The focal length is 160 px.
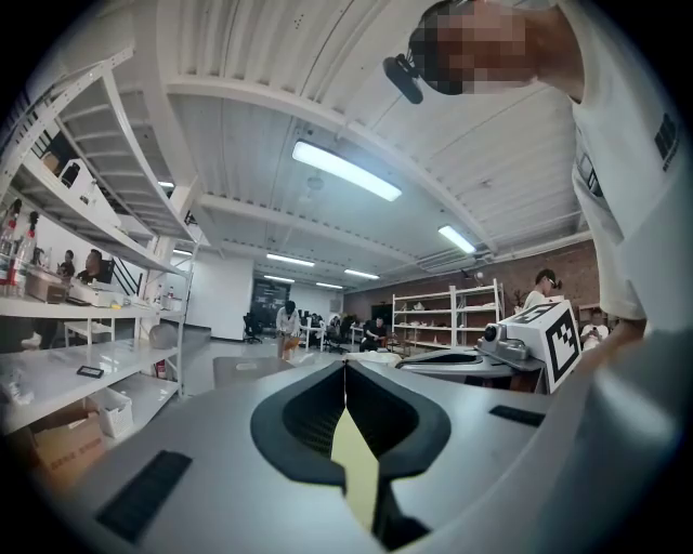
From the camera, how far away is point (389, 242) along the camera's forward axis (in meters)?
3.845

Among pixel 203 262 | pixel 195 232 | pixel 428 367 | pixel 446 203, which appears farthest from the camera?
pixel 203 262

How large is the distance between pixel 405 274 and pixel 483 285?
96.90 inches

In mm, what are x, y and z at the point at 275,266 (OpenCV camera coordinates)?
(-2406, -471, 5371)

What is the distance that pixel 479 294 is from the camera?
11.543 ft

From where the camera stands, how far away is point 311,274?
5.643 metres

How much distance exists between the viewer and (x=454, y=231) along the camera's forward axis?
7.596 feet

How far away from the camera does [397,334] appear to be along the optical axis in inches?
200.78

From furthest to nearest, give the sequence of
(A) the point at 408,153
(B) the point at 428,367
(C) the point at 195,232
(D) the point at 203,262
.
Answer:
1. (D) the point at 203,262
2. (C) the point at 195,232
3. (A) the point at 408,153
4. (B) the point at 428,367

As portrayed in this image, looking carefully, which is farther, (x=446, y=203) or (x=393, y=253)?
(x=393, y=253)

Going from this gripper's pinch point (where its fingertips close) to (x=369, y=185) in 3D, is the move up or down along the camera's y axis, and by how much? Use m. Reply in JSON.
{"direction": "up", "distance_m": 1.104}

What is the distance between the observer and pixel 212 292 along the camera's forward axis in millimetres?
4678

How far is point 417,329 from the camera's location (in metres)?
4.491

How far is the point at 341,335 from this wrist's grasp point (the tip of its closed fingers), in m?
5.753

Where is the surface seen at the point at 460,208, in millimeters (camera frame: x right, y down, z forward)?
(1775, -1117, 2110)

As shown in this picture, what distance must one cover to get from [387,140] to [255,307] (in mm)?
5963

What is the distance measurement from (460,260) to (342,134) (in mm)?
3992

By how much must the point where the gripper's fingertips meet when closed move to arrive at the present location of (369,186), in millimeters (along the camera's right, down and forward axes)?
(260, -1099, 1559)

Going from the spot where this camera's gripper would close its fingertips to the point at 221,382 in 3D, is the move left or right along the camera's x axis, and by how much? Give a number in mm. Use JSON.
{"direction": "left", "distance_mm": 398}

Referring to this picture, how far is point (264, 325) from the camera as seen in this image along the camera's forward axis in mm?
5507

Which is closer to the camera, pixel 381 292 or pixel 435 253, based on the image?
pixel 435 253

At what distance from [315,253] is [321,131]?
3602mm

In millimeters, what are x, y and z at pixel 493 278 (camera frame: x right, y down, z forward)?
(3638, -44, 3246)

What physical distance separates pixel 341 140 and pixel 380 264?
13.492 ft

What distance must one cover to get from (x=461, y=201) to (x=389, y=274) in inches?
141.46

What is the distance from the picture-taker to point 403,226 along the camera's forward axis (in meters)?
3.108

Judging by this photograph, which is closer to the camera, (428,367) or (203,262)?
(428,367)
